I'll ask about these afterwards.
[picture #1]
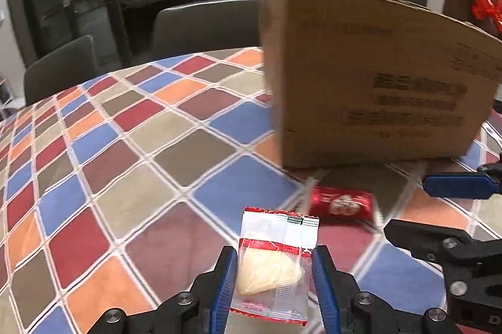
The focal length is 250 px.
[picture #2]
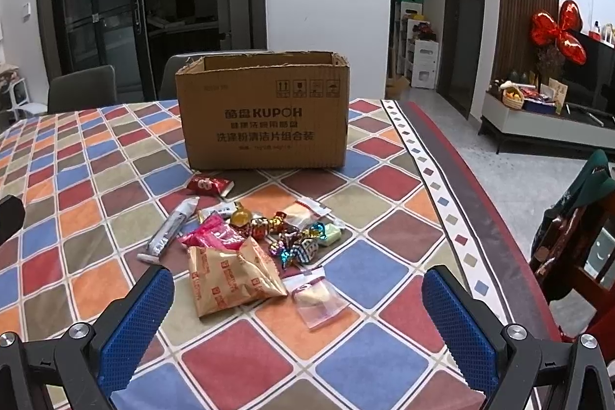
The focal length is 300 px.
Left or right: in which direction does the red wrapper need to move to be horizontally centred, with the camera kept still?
right

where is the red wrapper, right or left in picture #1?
right

